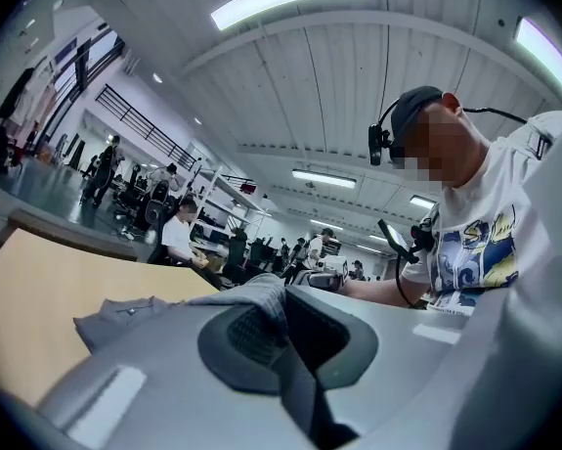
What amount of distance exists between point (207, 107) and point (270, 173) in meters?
2.235

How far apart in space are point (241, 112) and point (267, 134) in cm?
60.4

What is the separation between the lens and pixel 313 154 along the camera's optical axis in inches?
93.33

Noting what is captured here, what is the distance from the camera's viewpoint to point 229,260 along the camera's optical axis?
2.350m

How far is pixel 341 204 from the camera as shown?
389.3 cm

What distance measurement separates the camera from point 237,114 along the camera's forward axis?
2118 millimetres

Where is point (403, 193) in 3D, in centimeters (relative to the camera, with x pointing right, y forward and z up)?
(243.4, 241.1, 59.7)

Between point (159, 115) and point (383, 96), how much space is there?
27.482ft

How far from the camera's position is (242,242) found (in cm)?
267.4

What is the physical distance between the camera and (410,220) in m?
3.206

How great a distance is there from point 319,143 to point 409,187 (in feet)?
6.125

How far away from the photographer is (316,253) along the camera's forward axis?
249.5 cm

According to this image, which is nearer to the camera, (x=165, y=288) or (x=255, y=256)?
(x=165, y=288)

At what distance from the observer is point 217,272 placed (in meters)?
2.891

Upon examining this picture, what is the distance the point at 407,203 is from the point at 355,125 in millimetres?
2289

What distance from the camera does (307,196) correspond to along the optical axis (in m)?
4.233

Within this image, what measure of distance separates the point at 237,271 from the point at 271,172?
2.669 meters

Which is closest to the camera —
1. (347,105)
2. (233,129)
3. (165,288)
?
(165,288)

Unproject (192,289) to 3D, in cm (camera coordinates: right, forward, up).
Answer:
(-48.3, 70.9, -35.7)

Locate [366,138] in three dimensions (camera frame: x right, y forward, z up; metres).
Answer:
(1.195, 1.698, 1.193)

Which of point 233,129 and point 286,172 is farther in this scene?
point 286,172

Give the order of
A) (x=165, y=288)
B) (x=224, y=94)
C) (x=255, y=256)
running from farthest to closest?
(x=255, y=256) → (x=224, y=94) → (x=165, y=288)

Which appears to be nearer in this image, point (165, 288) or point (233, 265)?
point (165, 288)
